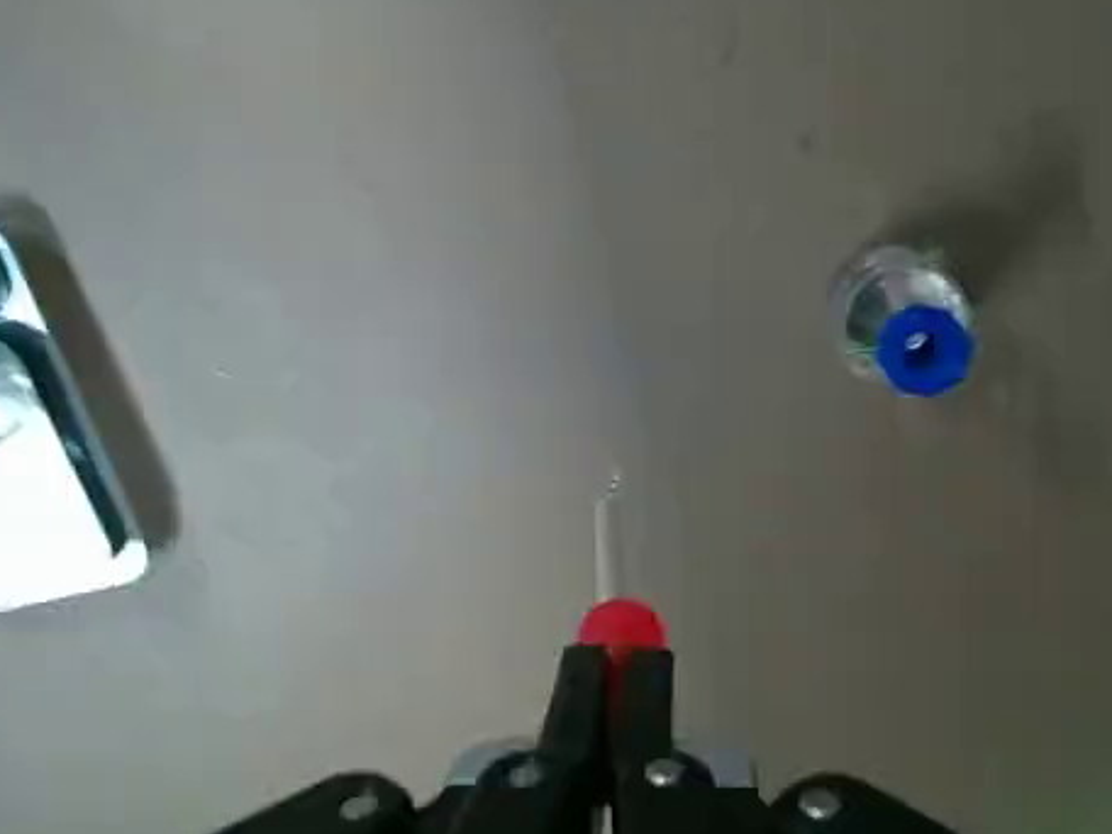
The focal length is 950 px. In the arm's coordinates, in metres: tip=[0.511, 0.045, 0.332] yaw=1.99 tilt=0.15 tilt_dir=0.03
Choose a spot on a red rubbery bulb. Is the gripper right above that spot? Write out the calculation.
Red rubbery bulb: at (623, 625)
Going straight down, the gripper lands at: (697, 304)
Offset right in the picture ~ 0.000 m
Offset up in the picture ~ 0.007 m (measured in the arm's xy plane; from this camera angle, the point appears below the landing spot)
Picture right, in the arm's axes = (cos(yaw), sin(yaw)) = (cos(1.99), sin(1.99)) = (-0.407, 0.913)
Picture up, in the arm's axes = (-sin(yaw), cos(yaw)) = (-0.913, -0.407)
Move = offset right * picture right + offset up * picture up = 0.000 * (-0.407, 0.913) + 0.007 * (-0.913, -0.407) = (-0.006, -0.003) m
New position = tip + move = (0.511, 0.045) + (-0.006, -0.003) = (0.505, 0.042) m
Distance to move = sqrt((-0.006)**2 + (-0.003)**2) = 0.007 m
Lined up (within 0.02 m)? 0.007 < 0.02, so yes
